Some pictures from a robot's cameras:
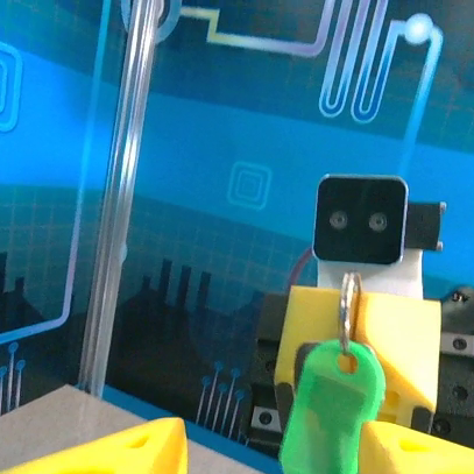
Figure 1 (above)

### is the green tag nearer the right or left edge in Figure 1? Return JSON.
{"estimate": "right"}

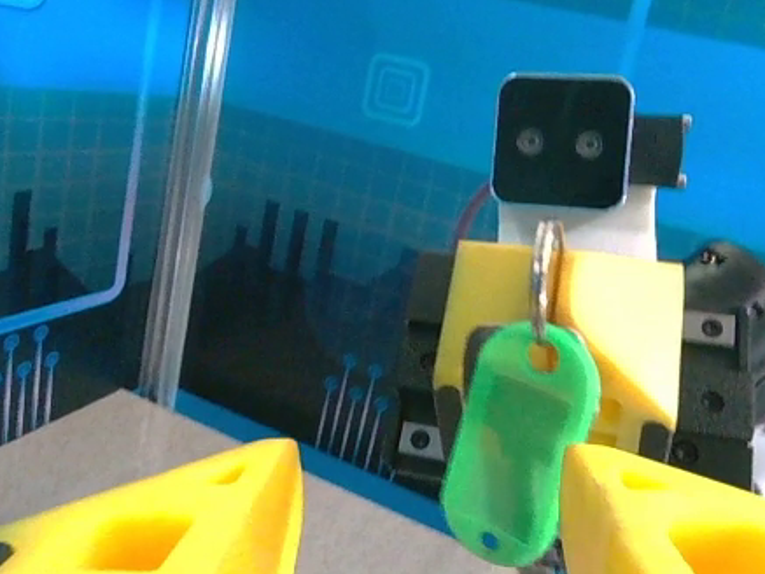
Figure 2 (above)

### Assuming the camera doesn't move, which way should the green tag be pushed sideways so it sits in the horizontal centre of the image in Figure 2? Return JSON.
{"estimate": "left"}

